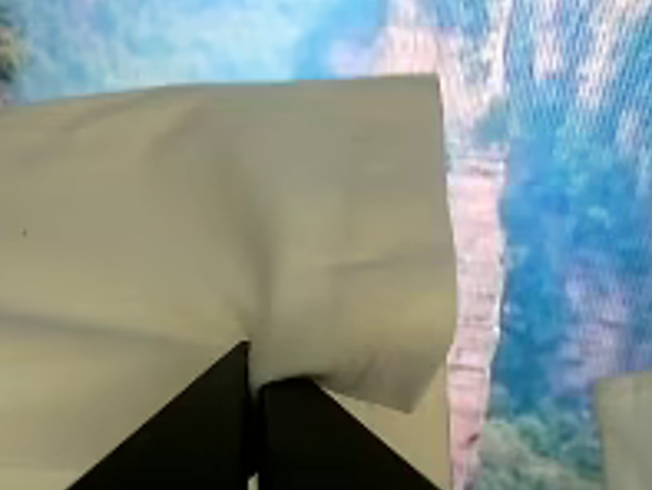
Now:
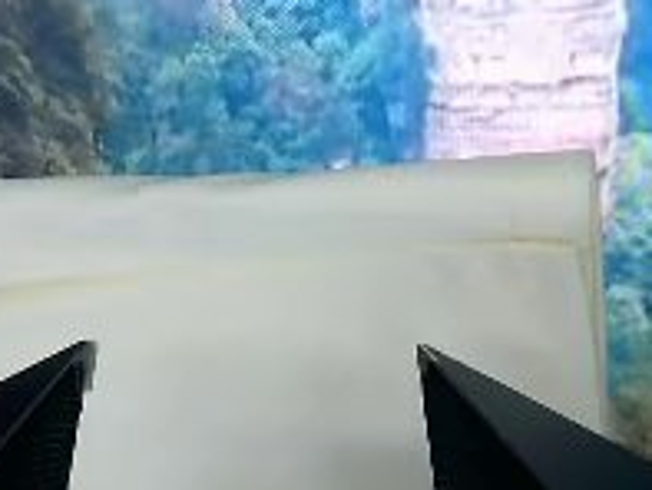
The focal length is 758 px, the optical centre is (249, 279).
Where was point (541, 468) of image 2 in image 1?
on the gripper
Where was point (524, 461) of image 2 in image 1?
on the gripper
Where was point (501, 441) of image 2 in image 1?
on the gripper
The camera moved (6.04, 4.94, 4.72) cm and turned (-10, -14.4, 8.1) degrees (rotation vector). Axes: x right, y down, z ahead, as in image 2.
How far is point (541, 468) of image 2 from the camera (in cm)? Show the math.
Same point in image 1: it moves with the camera, so can't triangulate
Depth by eye ≈ 7.3 cm
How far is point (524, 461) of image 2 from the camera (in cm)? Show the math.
Same point in image 1: it moves with the camera, so can't triangulate
Depth by eye ≈ 7.4 cm
